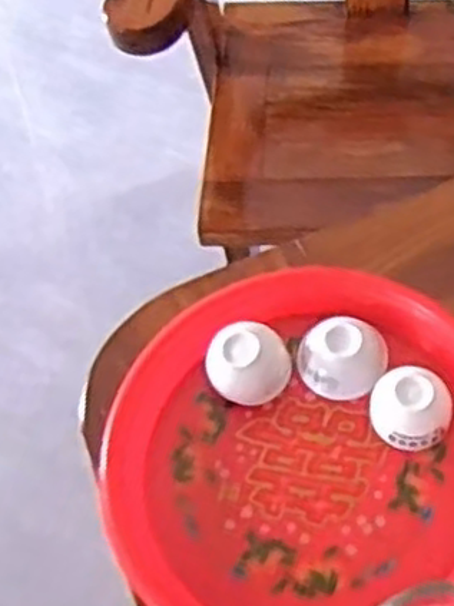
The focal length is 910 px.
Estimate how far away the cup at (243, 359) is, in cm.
61.6
